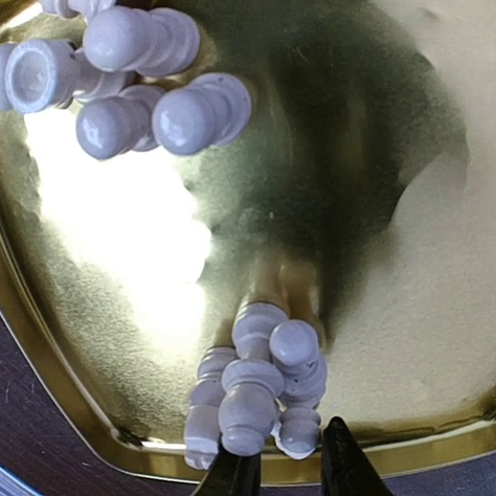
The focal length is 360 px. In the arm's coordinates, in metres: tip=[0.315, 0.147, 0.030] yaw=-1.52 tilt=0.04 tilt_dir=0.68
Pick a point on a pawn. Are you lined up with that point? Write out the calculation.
Pawn: at (155, 43)
Where the gripper would land: (290, 432)
Gap right in the image ≈ -0.023 m
Gap up in the image ≈ 0.098 m
Image right, in the arm's axes = (cos(yaw), sin(yaw)) = (cos(-1.52), sin(-1.52)) = (0.051, -0.999)
Image up, in the arm's axes = (-sin(yaw), cos(yaw)) = (0.999, 0.051)
Move = gap right × image right + gap up × image up = -0.023 × (0.051, -0.999) + 0.098 × (0.999, 0.051) = (0.097, 0.028) m
Goal = tip + move = (0.315, 0.147) + (0.097, 0.028) = (0.412, 0.175) m
Length of the move = √(0.097² + 0.028²) = 0.101 m
Lined up (within 0.02 m)? 0.101 ≥ 0.02, so no
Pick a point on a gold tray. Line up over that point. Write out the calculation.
Gold tray: at (113, 317)
Where the gripper would land: (290, 432)
Gap right in the image ≈ -0.056 m
Gap up in the image ≈ 0.027 m
Image right, in the arm's axes = (cos(yaw), sin(yaw)) = (cos(-1.52), sin(-1.52)) = (0.051, -0.999)
Image up, in the arm's axes = (-sin(yaw), cos(yaw)) = (0.999, 0.051)
Move = gap right × image right + gap up × image up = -0.056 × (0.051, -0.999) + 0.027 × (0.999, 0.051) = (0.024, 0.057) m
Goal = tip + move = (0.315, 0.147) + (0.024, 0.057) = (0.339, 0.204) m
Length of the move = √(0.024² + 0.057²) = 0.062 m
Lined up before moving (within 0.02 m)? 0.062 ≥ 0.02, so no
